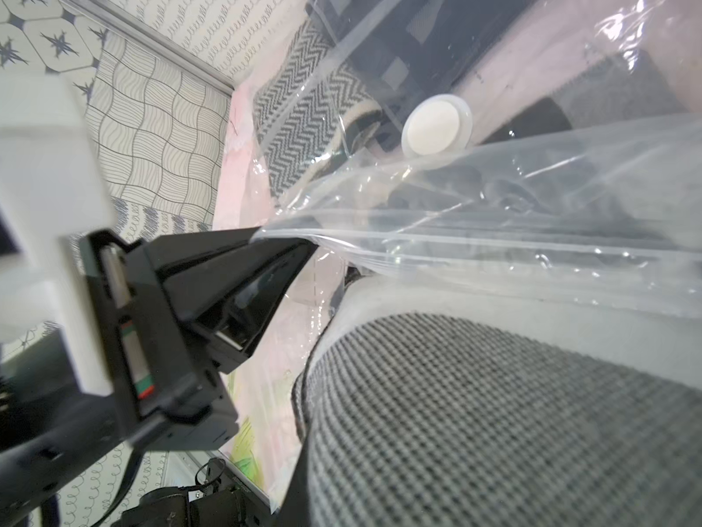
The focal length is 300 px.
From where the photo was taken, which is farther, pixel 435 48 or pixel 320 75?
pixel 320 75

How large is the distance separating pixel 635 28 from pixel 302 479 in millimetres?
320

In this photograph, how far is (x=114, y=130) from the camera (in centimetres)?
56.1

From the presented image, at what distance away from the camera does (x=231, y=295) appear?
0.125 meters

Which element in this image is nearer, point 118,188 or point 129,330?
point 129,330

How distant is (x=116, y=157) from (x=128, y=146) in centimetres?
3.3

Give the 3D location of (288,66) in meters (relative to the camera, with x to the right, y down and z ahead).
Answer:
(-0.095, -0.279, 0.438)

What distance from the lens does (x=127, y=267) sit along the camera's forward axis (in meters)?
0.126

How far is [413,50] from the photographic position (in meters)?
0.301

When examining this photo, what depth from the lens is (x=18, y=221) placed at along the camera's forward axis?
0.195 ft

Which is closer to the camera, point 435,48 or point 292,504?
point 292,504

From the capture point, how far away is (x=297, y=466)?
70 millimetres

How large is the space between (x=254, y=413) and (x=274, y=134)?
384mm

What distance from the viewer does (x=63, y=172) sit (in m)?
0.061

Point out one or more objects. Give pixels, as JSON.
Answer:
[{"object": "grey checked blanket", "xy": [510, 434]}]

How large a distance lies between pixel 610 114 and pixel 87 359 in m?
0.316

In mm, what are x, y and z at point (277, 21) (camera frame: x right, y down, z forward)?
(-146, -441, 562)

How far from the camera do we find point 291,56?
17.20 inches
